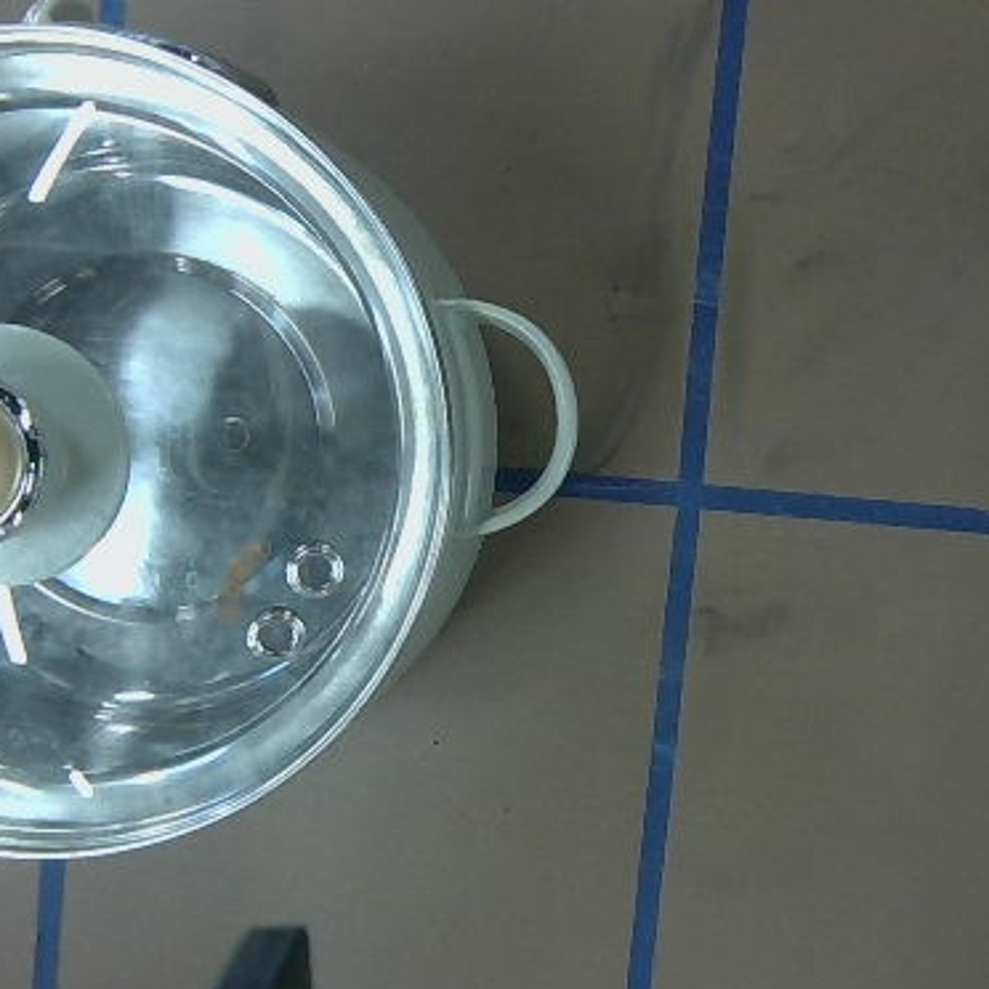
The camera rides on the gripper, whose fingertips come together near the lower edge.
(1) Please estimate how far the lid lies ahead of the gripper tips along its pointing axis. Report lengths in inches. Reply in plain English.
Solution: Looking down the gripper's axis, the fingertips are behind the lid by 6.6 in.
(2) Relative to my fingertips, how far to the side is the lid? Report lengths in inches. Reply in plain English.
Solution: The horizontal offset in the image from the tool tip to the lid is 5.6 in to the left.
